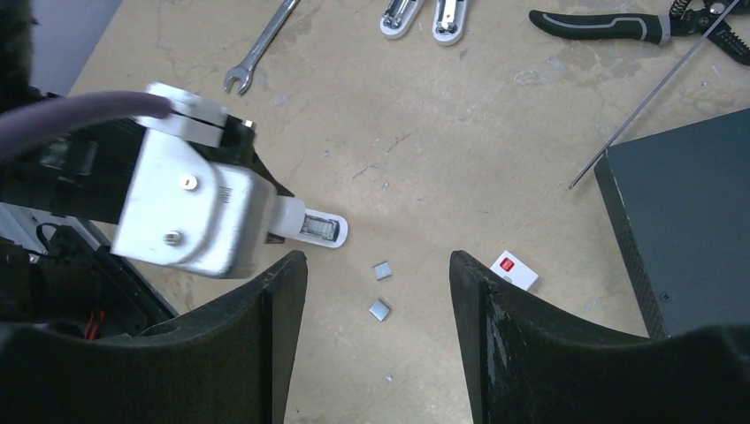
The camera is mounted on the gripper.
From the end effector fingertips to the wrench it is 357 millimetres.
